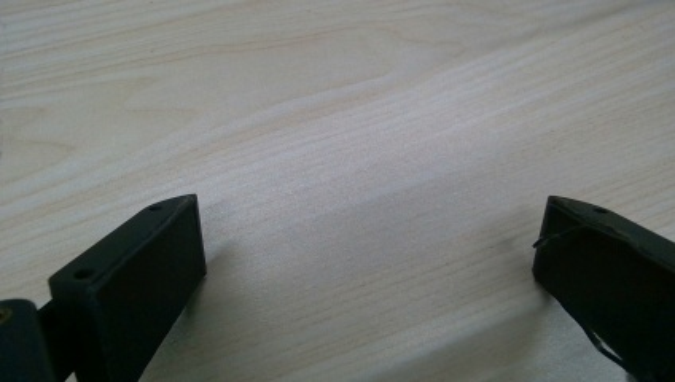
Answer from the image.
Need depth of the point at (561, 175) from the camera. Around 12 centimeters.
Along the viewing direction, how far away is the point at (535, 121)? It's roughly 12 centimeters from the lens.
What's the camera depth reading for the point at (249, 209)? Roughly 11 centimeters from the viewpoint.
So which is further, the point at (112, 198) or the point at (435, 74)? I think the point at (435, 74).
